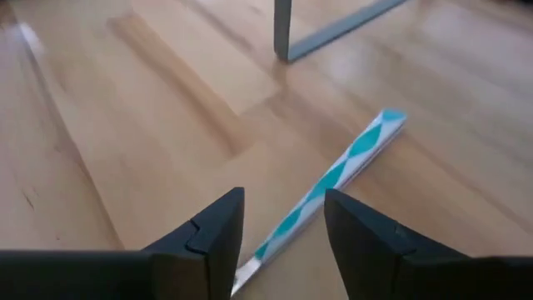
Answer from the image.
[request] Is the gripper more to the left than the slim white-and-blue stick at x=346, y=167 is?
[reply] Yes
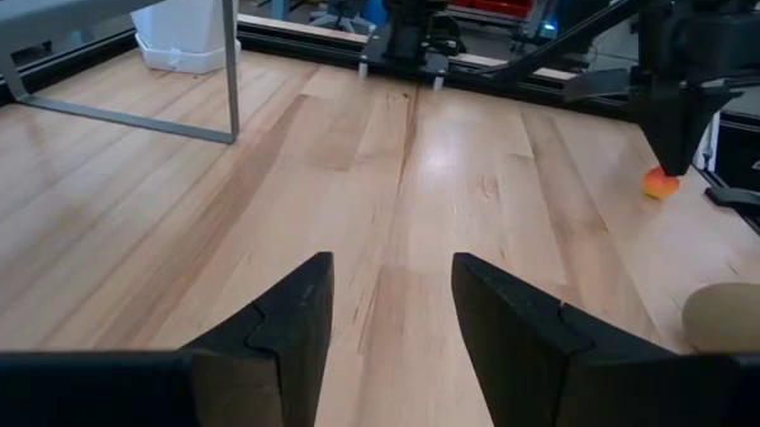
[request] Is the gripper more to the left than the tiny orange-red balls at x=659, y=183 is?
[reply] Yes
